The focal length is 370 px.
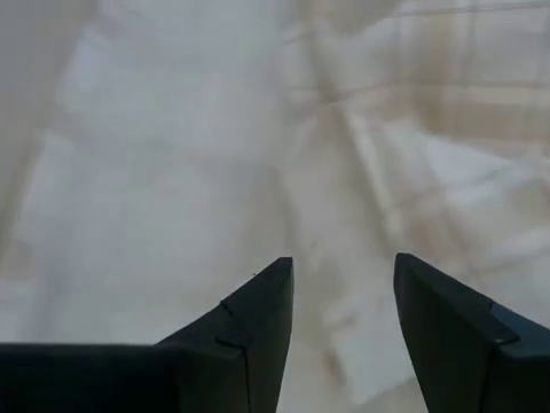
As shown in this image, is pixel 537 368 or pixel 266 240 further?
pixel 266 240

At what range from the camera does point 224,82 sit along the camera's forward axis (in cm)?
24.9

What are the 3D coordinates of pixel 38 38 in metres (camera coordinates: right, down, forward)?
(-0.155, -0.111, 0.262)

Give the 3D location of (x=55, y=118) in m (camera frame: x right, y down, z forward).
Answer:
(-0.135, -0.054, 0.244)

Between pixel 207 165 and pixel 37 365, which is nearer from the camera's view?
pixel 37 365

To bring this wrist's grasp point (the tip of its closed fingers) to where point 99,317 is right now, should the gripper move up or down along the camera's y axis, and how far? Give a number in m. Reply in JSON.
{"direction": "down", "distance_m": 0.036}

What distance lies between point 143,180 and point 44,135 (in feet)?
0.231

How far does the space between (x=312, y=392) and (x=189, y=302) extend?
0.257 feet

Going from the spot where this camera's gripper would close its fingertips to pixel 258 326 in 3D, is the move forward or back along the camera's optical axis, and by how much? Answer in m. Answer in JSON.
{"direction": "back", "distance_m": 0.042}

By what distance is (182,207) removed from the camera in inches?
8.64

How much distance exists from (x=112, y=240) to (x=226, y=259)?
0.061 m

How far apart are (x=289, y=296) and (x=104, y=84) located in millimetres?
222

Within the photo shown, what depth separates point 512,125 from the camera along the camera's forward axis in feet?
0.737

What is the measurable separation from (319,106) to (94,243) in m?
0.154

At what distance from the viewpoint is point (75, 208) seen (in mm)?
222

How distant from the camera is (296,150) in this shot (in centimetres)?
22.9

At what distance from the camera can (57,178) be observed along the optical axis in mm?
228

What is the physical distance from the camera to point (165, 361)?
36 millimetres

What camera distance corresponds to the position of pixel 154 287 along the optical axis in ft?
0.659

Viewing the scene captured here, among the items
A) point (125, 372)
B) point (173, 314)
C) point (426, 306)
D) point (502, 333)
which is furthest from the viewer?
point (173, 314)

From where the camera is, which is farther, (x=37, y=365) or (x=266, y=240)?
(x=266, y=240)

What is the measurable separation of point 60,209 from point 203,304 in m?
0.099

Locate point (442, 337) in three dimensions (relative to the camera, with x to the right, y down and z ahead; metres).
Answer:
(0.035, 0.027, 0.073)

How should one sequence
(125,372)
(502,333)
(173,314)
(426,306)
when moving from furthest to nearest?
(173,314), (426,306), (502,333), (125,372)

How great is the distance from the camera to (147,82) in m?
0.252

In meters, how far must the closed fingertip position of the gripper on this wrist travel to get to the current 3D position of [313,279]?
0.091

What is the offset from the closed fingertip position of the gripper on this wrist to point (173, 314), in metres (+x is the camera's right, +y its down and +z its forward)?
(-0.075, 0.038, 0.095)
